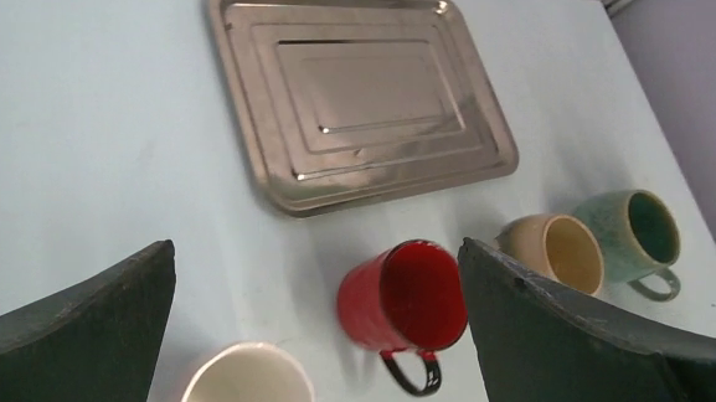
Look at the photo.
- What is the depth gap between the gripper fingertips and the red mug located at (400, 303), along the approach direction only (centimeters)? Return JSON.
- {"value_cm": 13.2}
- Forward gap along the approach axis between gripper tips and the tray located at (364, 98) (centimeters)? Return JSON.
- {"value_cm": 34.3}
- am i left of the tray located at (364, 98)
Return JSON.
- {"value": true}
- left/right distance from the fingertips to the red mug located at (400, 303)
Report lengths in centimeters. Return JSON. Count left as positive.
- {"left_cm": -7.5}
